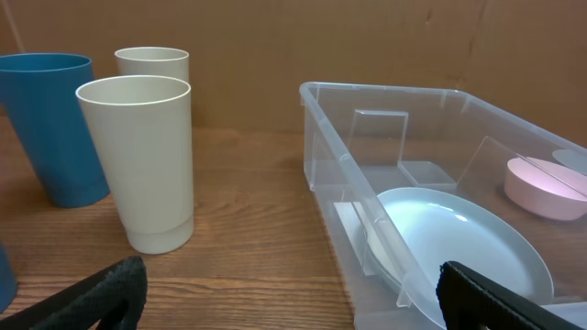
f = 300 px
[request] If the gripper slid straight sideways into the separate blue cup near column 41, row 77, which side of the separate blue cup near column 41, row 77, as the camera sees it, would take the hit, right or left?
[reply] Right
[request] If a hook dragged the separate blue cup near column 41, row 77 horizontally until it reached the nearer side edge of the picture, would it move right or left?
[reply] Left
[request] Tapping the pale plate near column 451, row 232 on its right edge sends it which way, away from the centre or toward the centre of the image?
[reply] Toward the centre
